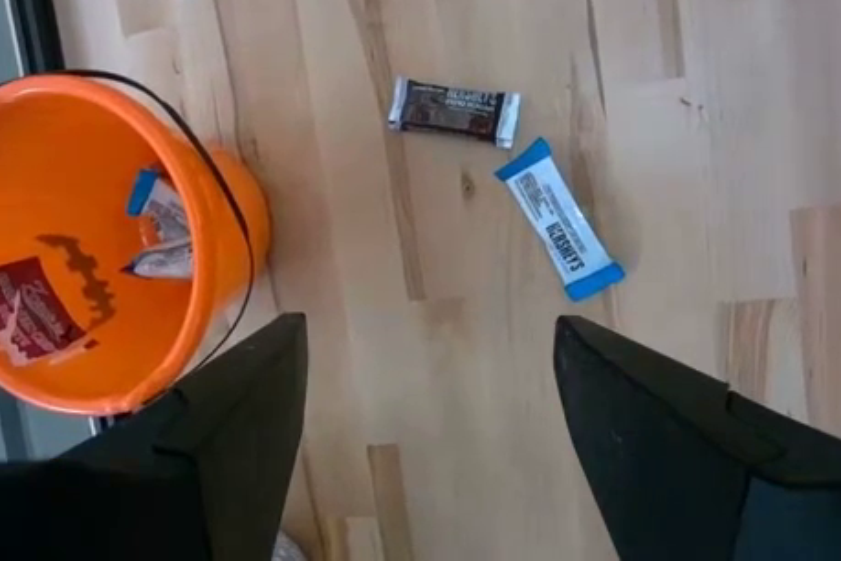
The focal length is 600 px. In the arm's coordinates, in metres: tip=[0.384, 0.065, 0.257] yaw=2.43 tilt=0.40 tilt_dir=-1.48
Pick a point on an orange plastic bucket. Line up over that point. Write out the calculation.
Orange plastic bucket: at (83, 332)
Spot straight below the gripper: (521, 236)
Error right in the picture ≈ -0.248 m
Error up in the picture ≈ -0.057 m
Picture right, in the arm's axes = (cos(yaw), sin(yaw)) = (cos(2.43), sin(2.43)) = (-0.757, 0.653)
Picture up, in the arm's axes = (-sin(yaw), cos(yaw)) = (-0.653, -0.757)
Move = error right · picture right + error up · picture up = -0.248 · (-0.757, 0.653) + (-0.057) · (-0.653, -0.757) = (0.225, -0.119) m
Goal = tip + move = (0.384, 0.065) + (0.225, -0.119) = (0.609, -0.054) m
Length of the move = √(0.225² + (-0.119)²) = 0.255 m
Lined up before moving (within 0.02 m)? 0.255 ≥ 0.02, so no
